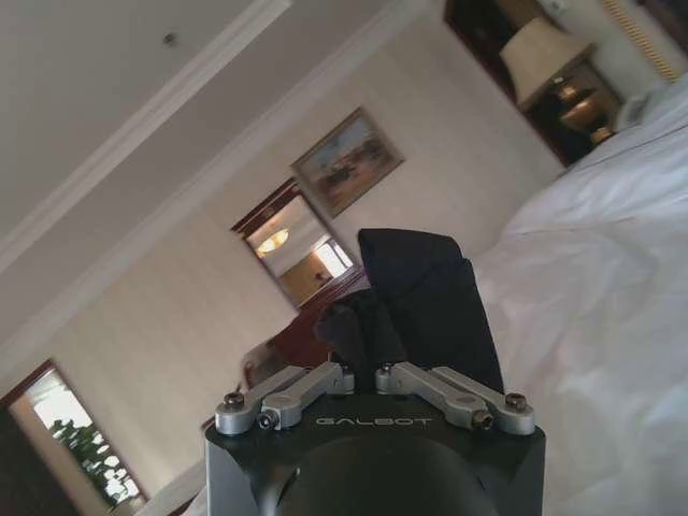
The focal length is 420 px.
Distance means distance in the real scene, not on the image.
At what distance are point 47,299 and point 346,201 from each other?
115.07 inches

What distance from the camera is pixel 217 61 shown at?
9.041 ft

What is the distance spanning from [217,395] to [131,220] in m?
1.745

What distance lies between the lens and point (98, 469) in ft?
13.951

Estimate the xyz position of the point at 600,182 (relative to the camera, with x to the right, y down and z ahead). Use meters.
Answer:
(0.551, -0.167, 0.883)

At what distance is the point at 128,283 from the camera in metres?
4.010

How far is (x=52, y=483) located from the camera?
13.766ft

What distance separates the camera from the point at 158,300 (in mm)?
3964

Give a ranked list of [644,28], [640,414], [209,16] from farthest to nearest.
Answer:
[209,16] → [644,28] → [640,414]

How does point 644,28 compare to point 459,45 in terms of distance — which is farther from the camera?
point 459,45

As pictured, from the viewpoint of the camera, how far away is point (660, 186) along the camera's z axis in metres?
0.665

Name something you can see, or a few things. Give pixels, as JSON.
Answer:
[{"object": "black cloth", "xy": [419, 305]}]

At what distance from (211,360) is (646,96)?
12.008 feet

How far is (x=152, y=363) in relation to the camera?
3.993m

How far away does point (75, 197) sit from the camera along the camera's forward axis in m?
2.936

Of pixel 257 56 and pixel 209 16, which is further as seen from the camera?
pixel 257 56

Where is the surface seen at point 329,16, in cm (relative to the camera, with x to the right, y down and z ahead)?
(-7.3, -181.9, 310.9)

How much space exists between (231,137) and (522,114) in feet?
7.911
